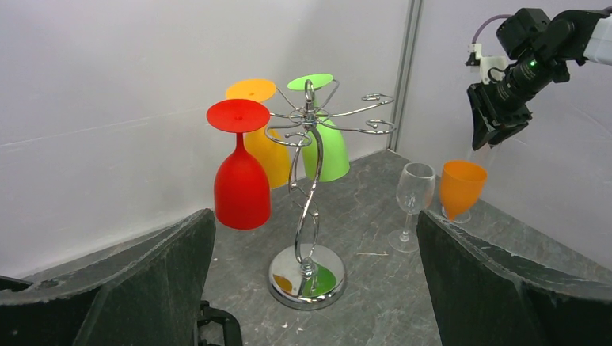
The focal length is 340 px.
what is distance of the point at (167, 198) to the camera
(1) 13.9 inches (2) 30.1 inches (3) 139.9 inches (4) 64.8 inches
2
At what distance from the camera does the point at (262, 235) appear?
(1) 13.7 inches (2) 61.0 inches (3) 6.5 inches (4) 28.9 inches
4
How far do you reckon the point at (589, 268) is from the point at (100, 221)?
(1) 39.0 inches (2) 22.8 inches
1
